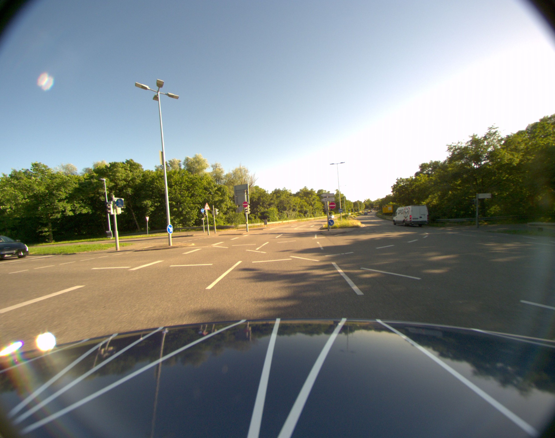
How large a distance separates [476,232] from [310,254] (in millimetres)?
15301

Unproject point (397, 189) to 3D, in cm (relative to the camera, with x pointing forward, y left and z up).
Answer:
(4146, -2526, 677)

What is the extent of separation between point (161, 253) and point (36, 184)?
29.6 meters

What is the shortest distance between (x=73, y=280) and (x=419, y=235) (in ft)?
60.6

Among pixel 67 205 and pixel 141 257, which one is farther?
pixel 67 205

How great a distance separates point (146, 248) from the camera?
44.9ft

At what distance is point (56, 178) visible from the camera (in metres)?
27.2

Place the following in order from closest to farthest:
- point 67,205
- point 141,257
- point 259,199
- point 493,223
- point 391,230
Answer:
point 141,257, point 391,230, point 493,223, point 67,205, point 259,199

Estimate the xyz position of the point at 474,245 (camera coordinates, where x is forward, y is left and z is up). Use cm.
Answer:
(942, -948, -116)

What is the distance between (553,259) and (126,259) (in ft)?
55.2

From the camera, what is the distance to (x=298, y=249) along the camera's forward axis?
412 inches

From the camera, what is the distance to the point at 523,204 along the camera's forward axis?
24.9 metres

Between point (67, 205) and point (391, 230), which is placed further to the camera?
point (67, 205)

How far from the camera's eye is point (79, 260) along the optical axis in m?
10.3

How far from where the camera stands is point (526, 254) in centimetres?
711

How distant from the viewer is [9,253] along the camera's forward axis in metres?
11.1

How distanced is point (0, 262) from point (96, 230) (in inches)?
1214

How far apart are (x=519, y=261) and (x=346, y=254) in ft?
17.2

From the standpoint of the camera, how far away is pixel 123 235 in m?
33.3

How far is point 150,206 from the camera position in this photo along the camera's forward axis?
107ft

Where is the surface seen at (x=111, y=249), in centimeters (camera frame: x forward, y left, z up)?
(1405, 1206, -206)

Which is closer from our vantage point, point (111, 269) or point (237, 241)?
point (111, 269)

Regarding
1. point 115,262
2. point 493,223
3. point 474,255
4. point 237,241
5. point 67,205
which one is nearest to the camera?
point 474,255
